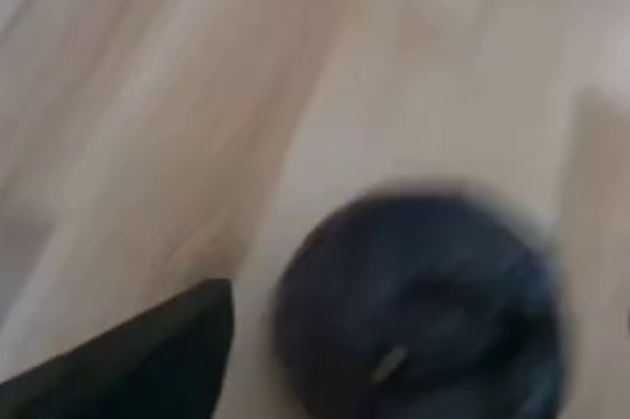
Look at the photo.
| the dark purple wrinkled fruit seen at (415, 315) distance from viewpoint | 11 cm |
